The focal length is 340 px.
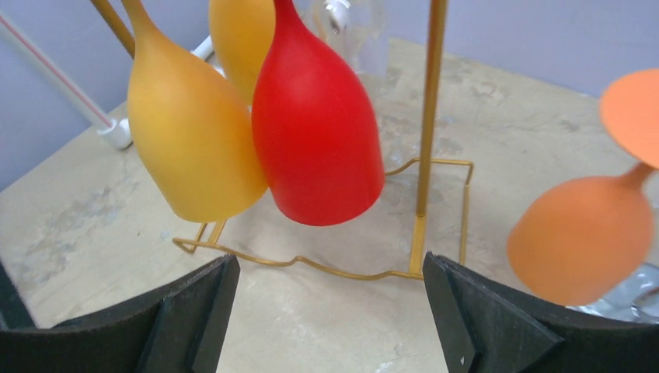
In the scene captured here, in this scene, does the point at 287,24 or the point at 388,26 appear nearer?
the point at 287,24

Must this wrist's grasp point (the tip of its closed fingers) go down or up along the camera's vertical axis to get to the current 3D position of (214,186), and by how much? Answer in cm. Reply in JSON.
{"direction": "up", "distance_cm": 2.9}

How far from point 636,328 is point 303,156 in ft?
0.502

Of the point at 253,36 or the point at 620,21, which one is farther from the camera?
the point at 620,21

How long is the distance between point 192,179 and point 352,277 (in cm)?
22.9

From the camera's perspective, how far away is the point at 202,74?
0.194 m

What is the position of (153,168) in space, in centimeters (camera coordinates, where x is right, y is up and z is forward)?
(-11.6, 1.5, 21.3)

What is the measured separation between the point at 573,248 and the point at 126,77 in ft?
2.567

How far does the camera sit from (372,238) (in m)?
0.413

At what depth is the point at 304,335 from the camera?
364 mm

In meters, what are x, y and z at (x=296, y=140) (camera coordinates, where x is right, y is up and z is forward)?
(-0.021, 0.027, 0.176)

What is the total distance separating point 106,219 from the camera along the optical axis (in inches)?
19.77

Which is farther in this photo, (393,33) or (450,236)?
(393,33)

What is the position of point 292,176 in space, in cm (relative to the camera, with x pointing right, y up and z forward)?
(-2.5, 0.8, 19.4)

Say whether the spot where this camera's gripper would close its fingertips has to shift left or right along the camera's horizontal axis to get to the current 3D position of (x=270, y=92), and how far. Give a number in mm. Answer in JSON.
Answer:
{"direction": "left", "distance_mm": 31}

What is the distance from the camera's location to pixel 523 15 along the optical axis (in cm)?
46.4

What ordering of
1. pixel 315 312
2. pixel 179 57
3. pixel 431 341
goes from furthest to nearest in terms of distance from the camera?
pixel 315 312 > pixel 431 341 > pixel 179 57

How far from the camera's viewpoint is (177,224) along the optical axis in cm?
47.4

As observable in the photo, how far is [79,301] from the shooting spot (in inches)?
17.10

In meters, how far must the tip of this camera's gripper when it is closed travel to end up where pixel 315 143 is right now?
0.059

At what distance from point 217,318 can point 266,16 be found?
236 mm

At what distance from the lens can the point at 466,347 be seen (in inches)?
3.98

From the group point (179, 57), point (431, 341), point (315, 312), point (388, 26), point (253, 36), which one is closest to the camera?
point (179, 57)

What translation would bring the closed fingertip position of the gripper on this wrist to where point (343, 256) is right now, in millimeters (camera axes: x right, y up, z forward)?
(11, -52, 259)

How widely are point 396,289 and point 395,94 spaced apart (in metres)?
0.316

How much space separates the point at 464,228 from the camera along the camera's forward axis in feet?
1.304

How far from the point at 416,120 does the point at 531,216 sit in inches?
10.86
